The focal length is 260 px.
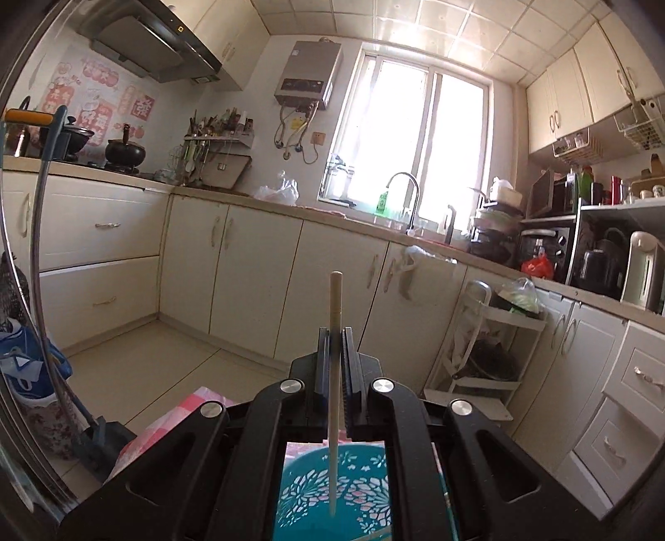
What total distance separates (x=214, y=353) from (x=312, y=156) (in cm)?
131.1

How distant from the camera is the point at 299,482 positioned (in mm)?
134

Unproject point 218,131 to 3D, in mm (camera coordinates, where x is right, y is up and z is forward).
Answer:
(-772, 957, 1459)

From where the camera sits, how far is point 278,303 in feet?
3.71

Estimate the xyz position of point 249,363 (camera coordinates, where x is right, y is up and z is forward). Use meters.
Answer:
(-0.403, -0.458, 1.169)

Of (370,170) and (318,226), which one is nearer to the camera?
(318,226)

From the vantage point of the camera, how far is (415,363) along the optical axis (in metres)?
1.08

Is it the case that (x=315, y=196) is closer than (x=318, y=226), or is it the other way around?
(x=318, y=226)

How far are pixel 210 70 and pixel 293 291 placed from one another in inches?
53.80

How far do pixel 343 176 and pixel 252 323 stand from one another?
1078mm

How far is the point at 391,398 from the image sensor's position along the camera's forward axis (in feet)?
0.22

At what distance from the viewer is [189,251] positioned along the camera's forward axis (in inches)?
45.33

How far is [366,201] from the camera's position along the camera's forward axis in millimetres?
1623

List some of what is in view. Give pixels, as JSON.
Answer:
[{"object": "blue cut-out basket", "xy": [366, 491]}, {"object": "wooden chopstick", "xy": [335, 299]}, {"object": "blue bag", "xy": [25, 371]}]

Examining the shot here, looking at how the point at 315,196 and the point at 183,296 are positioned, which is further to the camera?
the point at 315,196

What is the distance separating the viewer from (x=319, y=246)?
1.07 m

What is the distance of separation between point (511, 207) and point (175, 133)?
2343 millimetres

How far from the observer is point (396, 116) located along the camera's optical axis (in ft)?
5.04
